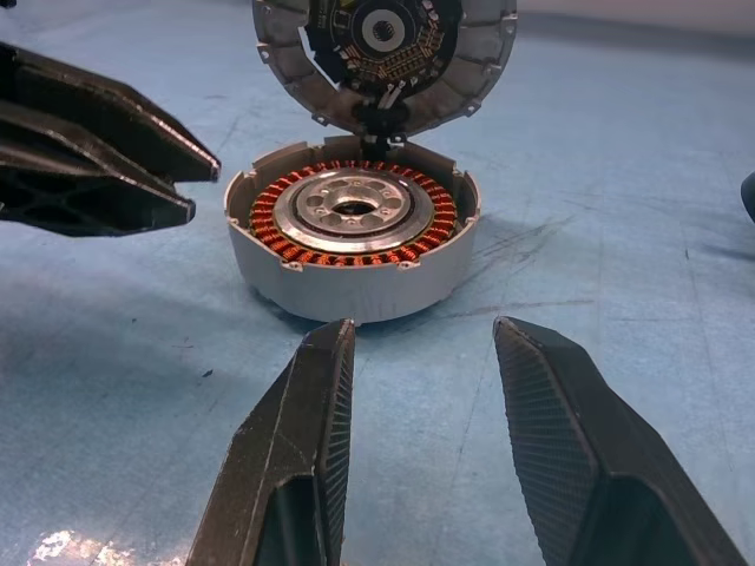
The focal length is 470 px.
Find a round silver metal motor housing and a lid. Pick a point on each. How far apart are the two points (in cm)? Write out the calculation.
Round silver metal motor housing: at (366, 294), depth: about 15.5 cm
Lid: at (392, 70), depth: about 19.0 cm
Gap in the image plane: about 9.2 cm
Depth gap = 19.0 - 15.5 = 3.5 cm
Total distance = sqrt(gap in the image plane^2 + depth gap^2) = sqrt(9.2^2 + 3.5^2) = 9.8 cm
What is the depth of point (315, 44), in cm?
18.5
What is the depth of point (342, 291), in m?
0.154
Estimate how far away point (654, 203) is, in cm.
24.4
